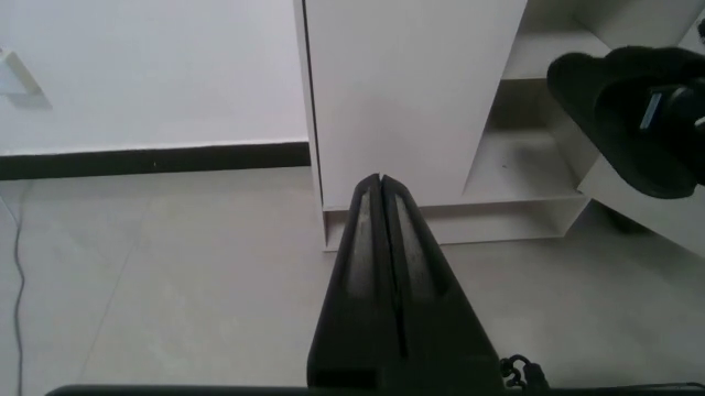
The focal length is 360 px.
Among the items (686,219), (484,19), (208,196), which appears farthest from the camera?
(208,196)

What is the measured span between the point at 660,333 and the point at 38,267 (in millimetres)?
1067

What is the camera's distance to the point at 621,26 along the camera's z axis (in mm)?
479

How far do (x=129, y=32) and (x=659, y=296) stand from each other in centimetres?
99.3

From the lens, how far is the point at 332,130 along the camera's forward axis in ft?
1.454

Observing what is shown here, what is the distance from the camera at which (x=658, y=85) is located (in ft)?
0.992

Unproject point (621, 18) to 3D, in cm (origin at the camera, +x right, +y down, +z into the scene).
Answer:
(37.4, -25.1, 47.8)

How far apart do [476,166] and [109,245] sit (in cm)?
67.0

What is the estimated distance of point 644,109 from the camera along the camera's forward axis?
0.309 metres

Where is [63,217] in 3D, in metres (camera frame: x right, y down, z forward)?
(-0.547, 0.029, 0.686)

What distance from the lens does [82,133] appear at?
2.212ft

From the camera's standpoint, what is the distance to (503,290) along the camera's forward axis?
2.035ft

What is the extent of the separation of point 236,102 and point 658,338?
826mm

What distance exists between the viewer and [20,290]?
0.602 m

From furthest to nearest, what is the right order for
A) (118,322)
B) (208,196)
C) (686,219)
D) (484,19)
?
(208,196), (118,322), (686,219), (484,19)

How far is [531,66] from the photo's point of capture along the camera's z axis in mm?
482

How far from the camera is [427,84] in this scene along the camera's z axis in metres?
0.408

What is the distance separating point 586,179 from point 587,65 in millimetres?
247

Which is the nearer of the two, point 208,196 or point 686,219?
point 686,219

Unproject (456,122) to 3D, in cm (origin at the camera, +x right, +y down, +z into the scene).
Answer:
(13.8, -10.1, 45.2)

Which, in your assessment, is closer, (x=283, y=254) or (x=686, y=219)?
(x=686, y=219)

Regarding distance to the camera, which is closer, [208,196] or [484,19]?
[484,19]

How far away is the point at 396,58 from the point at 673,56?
0.251 metres
